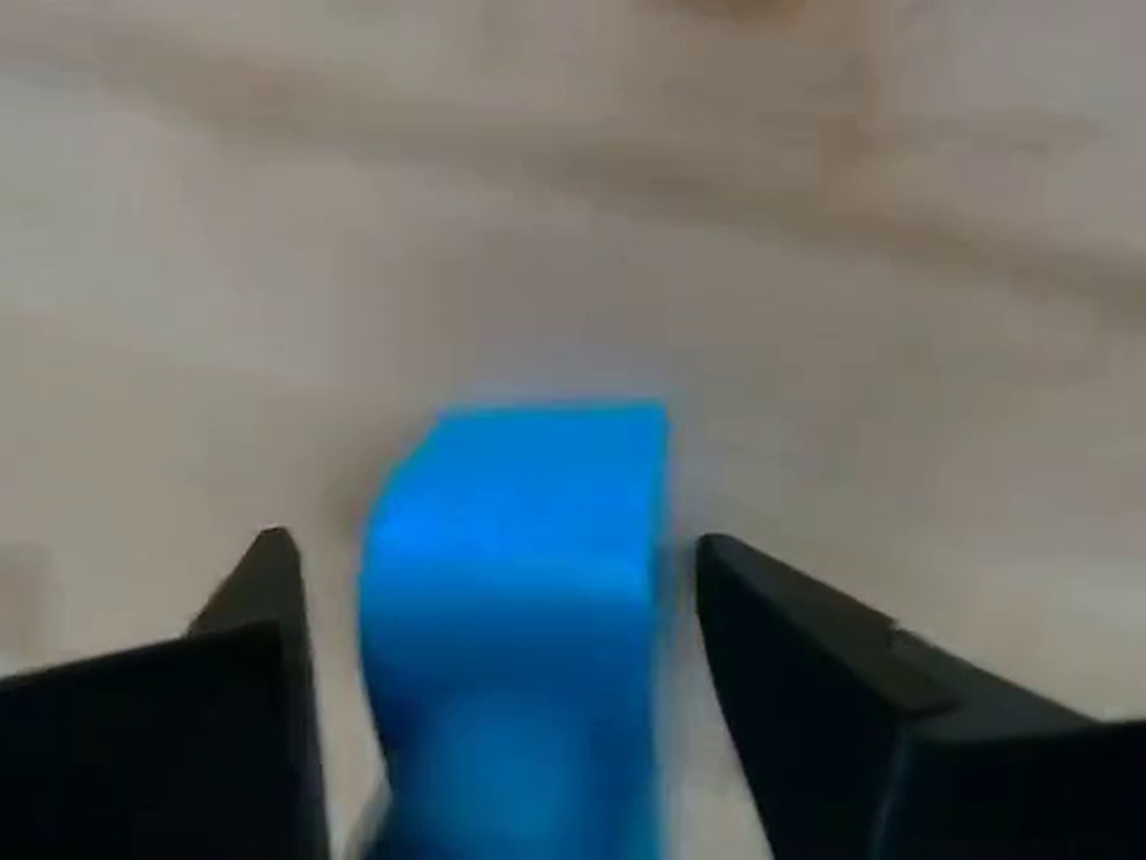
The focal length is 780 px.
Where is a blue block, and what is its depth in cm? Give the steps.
Location: (509, 581)
Endpoints: (360, 627), (656, 632)
Size in pixels = sqrt((656 - 360)**2 + (632 - 627)**2) = 296 px
Physical size ~ 3.2 cm
Depth = focal length * physical size / size in pixels = 780 * 3.2 / 296 = 8.4 cm
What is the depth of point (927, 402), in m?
0.098
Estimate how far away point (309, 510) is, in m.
0.126
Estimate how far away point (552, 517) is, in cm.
8.6
